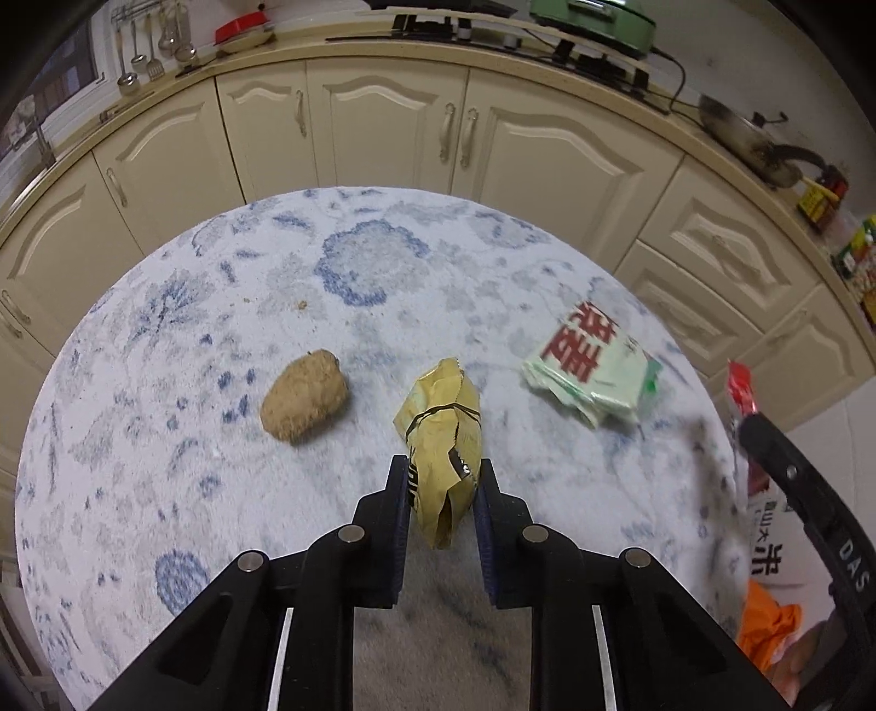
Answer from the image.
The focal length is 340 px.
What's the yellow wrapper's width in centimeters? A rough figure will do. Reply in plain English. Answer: Around 3 cm, I'd say.
